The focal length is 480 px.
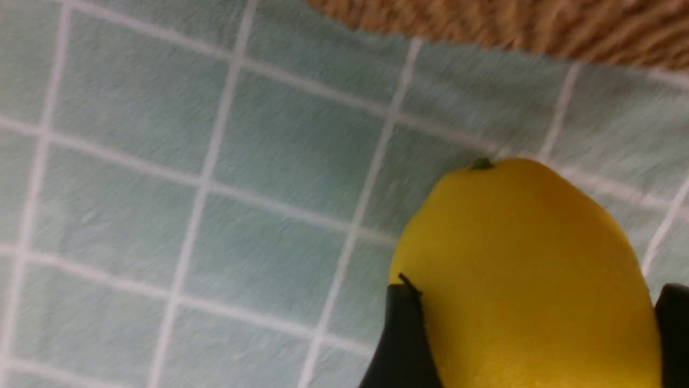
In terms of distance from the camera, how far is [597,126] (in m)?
0.152

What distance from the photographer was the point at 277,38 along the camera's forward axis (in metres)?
0.141

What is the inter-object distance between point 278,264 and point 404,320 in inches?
2.66

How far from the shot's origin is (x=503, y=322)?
9.9 centimetres

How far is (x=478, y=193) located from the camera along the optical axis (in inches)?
4.62

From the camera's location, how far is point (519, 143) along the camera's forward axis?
0.495 feet

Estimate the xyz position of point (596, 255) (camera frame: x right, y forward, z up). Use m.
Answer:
(0.052, 0.103, -0.012)

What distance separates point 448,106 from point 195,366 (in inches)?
4.58

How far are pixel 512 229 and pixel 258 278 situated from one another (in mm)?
83

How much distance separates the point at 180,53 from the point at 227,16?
17mm

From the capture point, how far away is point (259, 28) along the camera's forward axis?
140mm

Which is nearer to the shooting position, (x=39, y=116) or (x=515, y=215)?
(x=515, y=215)

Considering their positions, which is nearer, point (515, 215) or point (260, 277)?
point (515, 215)

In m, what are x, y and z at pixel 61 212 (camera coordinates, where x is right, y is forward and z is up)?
(-0.086, 0.147, -0.004)

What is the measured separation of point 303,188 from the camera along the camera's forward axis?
0.150 m

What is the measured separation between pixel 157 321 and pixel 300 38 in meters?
0.099

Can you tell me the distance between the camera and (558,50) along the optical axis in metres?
0.137

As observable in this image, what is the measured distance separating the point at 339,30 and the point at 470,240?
73 millimetres

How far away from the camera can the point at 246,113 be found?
144 millimetres

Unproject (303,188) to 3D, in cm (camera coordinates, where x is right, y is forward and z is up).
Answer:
(-1.3, 15.0, 0.4)
